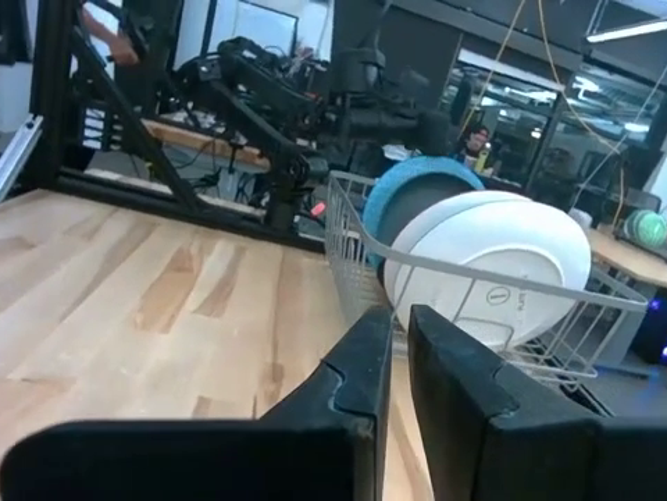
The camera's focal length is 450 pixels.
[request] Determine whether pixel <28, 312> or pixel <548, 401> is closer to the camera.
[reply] pixel <548, 401>
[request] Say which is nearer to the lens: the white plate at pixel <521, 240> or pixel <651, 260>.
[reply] the white plate at pixel <521, 240>
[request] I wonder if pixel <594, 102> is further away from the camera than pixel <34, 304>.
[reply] yes
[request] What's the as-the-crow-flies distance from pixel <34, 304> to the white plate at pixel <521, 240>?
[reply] approximately 17.7 inches
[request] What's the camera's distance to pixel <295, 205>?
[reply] approximately 29.6 inches
